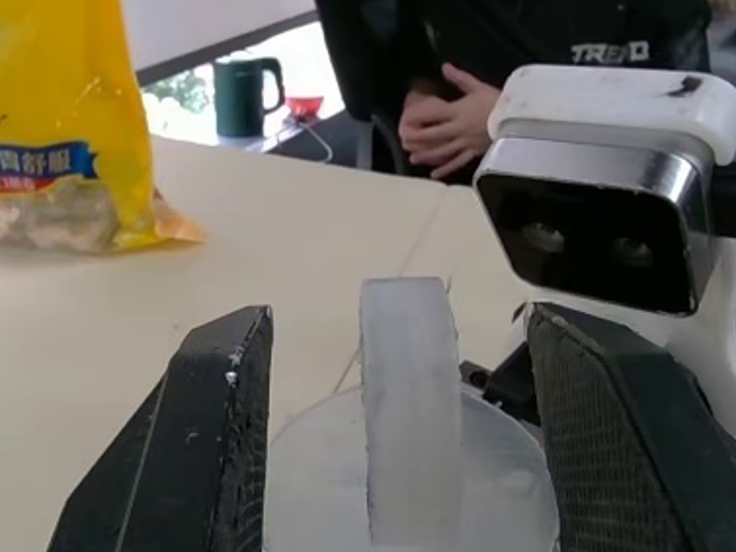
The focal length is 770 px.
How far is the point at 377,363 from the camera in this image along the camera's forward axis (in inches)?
3.46

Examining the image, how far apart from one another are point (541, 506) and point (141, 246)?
496 mm

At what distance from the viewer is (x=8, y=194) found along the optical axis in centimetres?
50.7

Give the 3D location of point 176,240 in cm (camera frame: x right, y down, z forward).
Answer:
(-14.5, -2.6, 57.8)

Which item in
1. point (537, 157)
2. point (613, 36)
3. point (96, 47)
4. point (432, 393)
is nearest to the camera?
point (432, 393)

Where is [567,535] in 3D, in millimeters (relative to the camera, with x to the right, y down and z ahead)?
(25, 32, 97)

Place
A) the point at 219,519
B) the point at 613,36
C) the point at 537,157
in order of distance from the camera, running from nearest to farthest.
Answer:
the point at 219,519 → the point at 537,157 → the point at 613,36

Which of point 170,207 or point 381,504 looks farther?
point 170,207

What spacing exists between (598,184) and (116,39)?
17.10 inches

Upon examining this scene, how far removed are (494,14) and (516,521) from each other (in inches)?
37.76

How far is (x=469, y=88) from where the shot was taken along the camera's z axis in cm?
99.9

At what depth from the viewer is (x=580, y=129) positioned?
14.5 cm

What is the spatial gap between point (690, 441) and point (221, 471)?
4.2 cm

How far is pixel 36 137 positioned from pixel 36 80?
1.44 inches

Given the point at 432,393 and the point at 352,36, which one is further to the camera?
the point at 352,36

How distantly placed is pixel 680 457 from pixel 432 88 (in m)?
1.03

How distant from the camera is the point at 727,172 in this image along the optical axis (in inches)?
5.43

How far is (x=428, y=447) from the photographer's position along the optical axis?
3.42 inches

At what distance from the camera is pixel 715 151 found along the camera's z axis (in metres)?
0.14

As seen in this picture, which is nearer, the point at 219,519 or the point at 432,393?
the point at 219,519

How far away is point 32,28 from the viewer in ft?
1.51

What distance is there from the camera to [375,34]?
1038mm

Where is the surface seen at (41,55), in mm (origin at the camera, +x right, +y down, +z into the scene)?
(-204, -139, 470)
